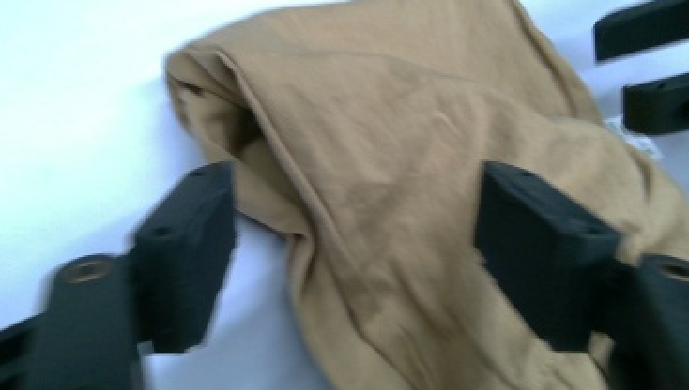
The distance between the lens and the point at (308, 297) is 10.9cm.
The distance from the point at (4, 272) to the point at (620, 87) is 32.3cm.
Between the point at (271, 255) and the point at (611, 83), the lens is nearest to the point at (271, 255).
The depth of the point at (395, 276) is 11.2cm.
